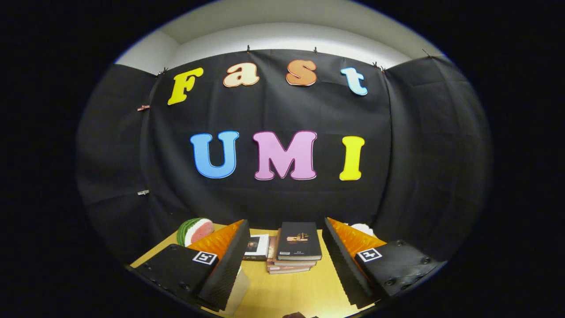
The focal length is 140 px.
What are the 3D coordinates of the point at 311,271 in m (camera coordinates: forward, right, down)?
(0.430, 0.105, 0.504)

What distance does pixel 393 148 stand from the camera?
85.6 cm

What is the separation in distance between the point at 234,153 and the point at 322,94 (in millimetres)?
727

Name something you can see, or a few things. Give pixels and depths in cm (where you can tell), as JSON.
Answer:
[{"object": "gold emblem", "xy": [299, 238], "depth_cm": 54.6}, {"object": "pale ceiling", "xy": [282, 10]}]

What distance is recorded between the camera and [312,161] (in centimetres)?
88.4

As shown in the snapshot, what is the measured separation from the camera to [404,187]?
30.21 inches

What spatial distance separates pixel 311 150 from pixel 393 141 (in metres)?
0.66

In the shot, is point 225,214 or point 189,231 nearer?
point 189,231

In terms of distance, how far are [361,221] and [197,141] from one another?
1395 millimetres

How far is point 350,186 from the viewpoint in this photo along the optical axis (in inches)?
35.94

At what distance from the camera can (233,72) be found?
78.9cm

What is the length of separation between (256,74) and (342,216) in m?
1.31

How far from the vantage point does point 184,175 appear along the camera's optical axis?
84.9 centimetres

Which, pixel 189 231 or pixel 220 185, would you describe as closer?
pixel 189 231

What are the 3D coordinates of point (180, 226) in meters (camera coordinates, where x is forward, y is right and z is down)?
(0.548, -0.559, 0.373)

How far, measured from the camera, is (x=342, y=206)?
0.93 meters

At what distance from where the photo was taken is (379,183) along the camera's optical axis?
36.10 inches
